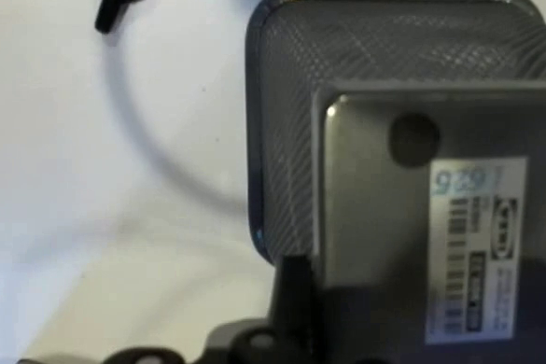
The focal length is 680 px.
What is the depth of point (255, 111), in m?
0.229
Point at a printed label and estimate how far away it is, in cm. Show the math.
Location: (477, 186)
Edges: (429, 249), (519, 252)
Size in pixels = sqrt((519 - 429)^2 + (252 - 249)^2) = 90 px
Actual size ≈ 1.8 cm
Depth = focal length * actual size / size in pixels = 680 * 1.8 / 90 = 13.6 cm
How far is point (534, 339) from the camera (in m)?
0.144
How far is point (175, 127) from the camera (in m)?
0.229
